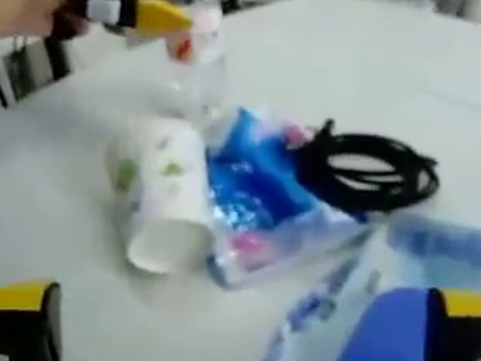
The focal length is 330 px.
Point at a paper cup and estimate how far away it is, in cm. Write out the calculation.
Pixel: (157, 175)
Edges: (116, 199), (207, 190)
Span in the image = sqrt((207 - 116)**2 + (199 - 190)**2) = 91 px
Real span ~ 5.4 cm
Distance = focal length * real span / span in the image = 330 * 5.4 / 91 = 19.6 cm
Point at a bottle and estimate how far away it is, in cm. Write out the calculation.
Pixel: (196, 51)
Edges: (166, 41), (221, 37)
Span in the image = sqrt((221 - 166)**2 + (41 - 37)**2) = 55 px
Real span ~ 5.5 cm
Distance = focal length * real span / span in the image = 330 * 5.5 / 55 = 33.0 cm
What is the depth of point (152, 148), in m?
0.202
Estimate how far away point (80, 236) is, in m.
0.223
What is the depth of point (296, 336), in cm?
14.9
